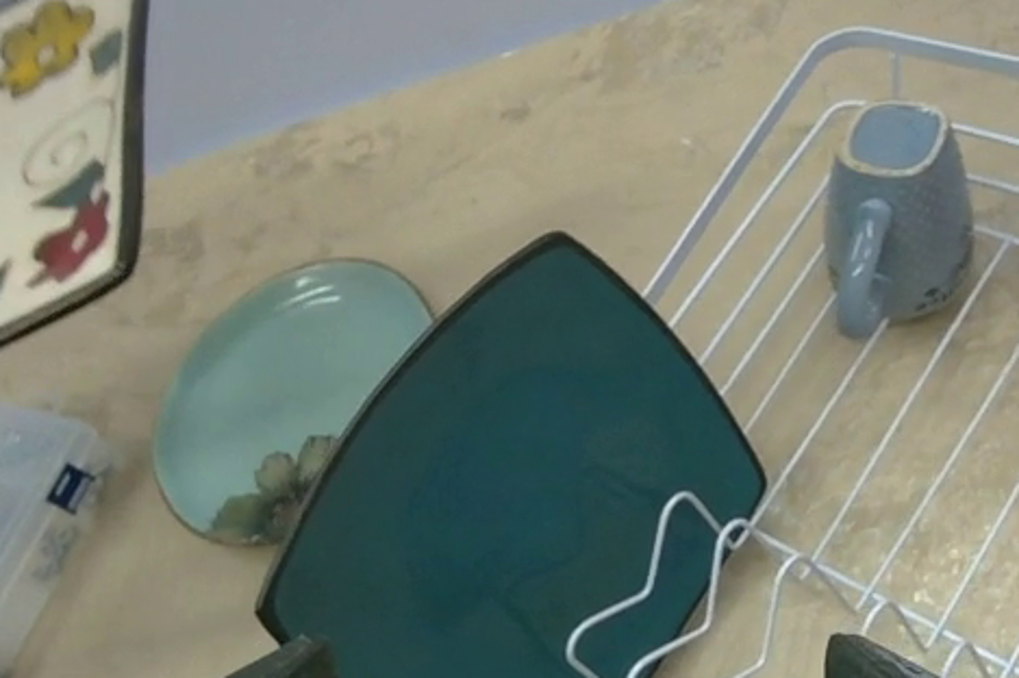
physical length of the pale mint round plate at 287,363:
0.195m
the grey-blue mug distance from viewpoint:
0.393m
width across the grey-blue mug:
0.063m
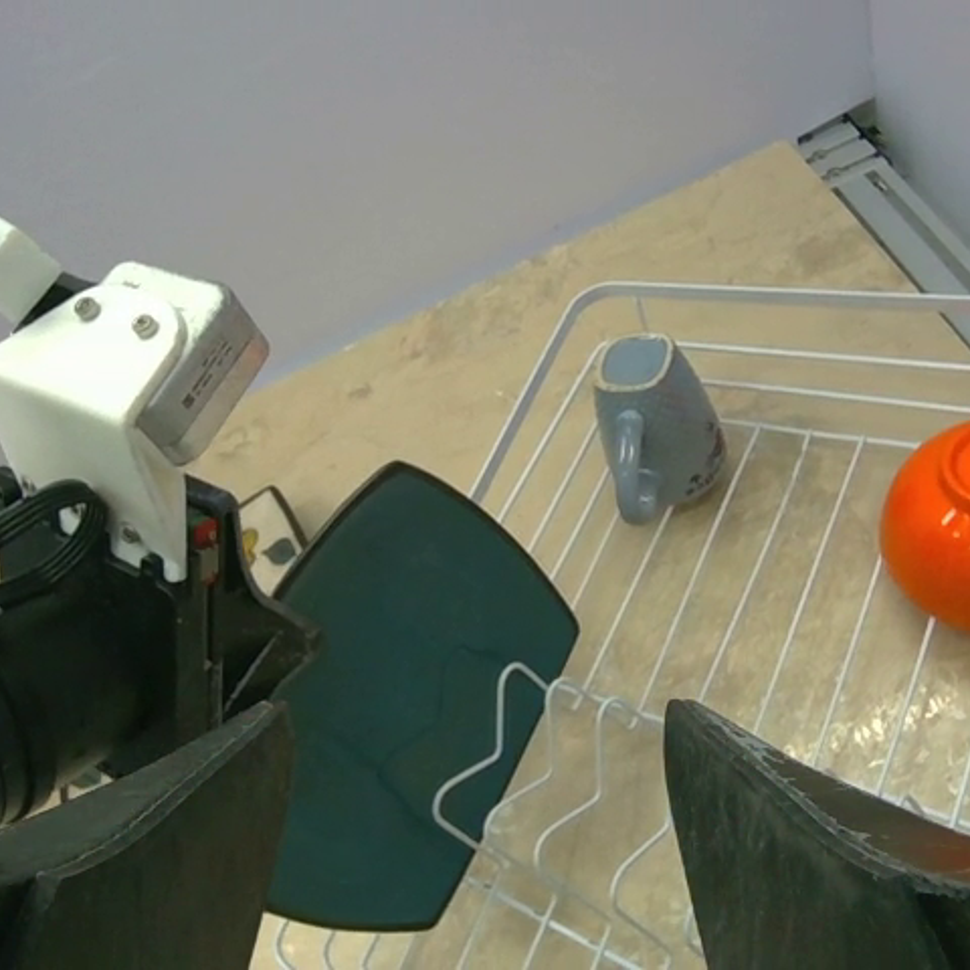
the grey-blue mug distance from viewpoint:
0.468m
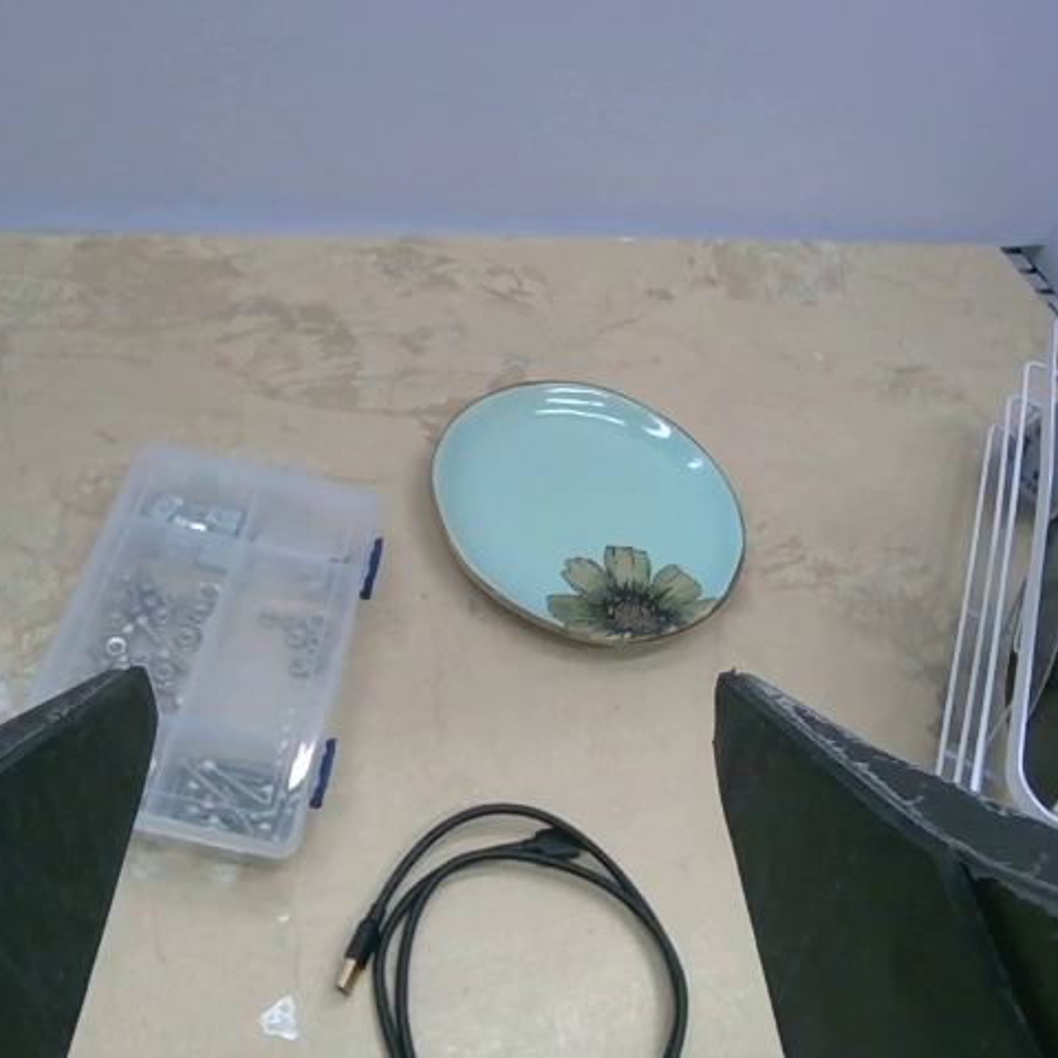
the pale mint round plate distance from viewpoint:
0.600m
